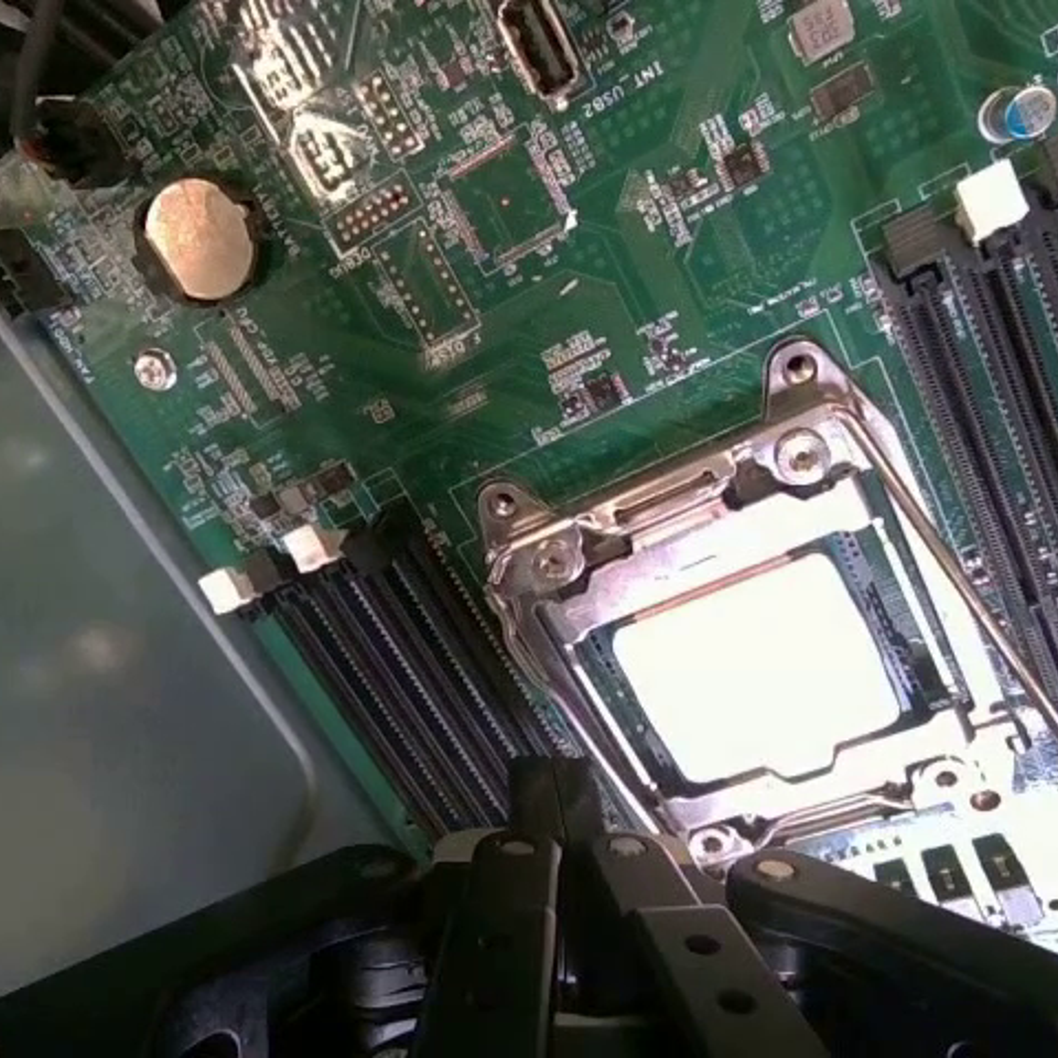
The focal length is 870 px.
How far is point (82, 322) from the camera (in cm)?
16.2
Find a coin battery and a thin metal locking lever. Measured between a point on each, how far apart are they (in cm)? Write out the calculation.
Coin battery: pixel (195, 236), depth ≈ 14.6 cm
Thin metal locking lever: pixel (973, 607), depth ≈ 14.8 cm
Offset in the image plane ≈ 14.7 cm
Depth offset = 14.8 − 14.6 = 0.2 cm
Distance = √(offset in the image plane² + depth offset²) = √(14.7² + 0.2²) = 14.7 cm
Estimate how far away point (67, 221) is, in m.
0.154
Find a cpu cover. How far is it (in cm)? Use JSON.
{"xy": [594, 554], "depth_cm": 15.8}
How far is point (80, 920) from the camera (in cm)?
12.7
